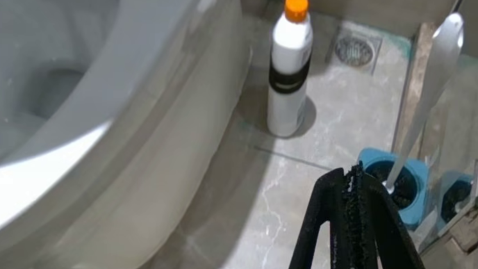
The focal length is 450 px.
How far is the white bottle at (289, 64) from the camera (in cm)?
66.9
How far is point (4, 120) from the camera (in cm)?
53.9
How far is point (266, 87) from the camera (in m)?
0.857
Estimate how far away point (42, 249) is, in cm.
39.2
